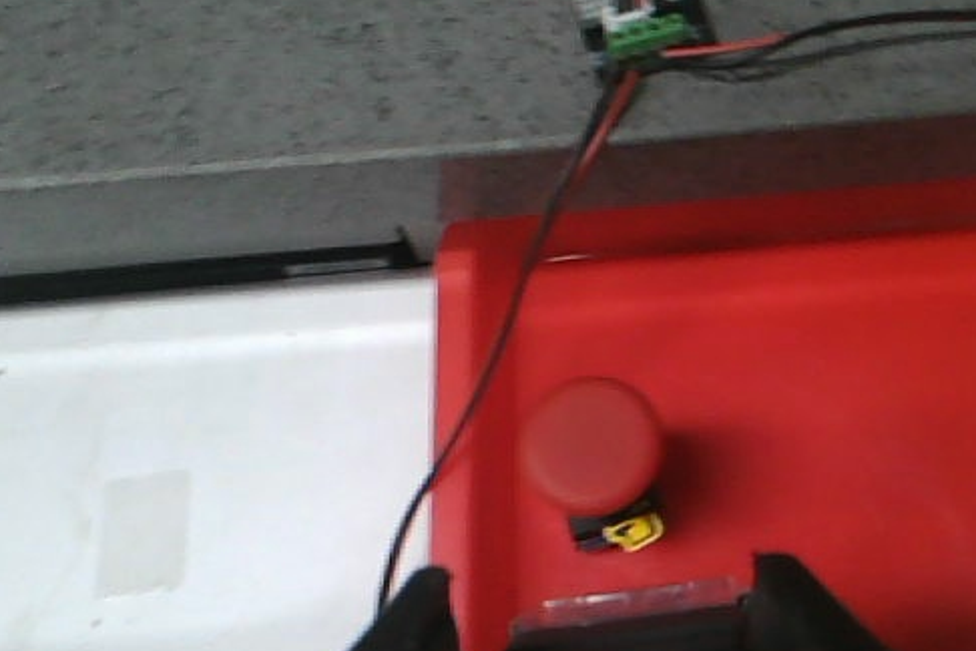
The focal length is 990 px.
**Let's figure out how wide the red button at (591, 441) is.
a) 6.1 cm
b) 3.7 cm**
b

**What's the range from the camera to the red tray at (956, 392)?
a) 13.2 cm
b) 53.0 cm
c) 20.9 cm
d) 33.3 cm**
d

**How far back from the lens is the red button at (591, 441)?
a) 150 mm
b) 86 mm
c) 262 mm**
c

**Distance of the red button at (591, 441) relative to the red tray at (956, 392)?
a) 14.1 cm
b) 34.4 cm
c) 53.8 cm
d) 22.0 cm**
a

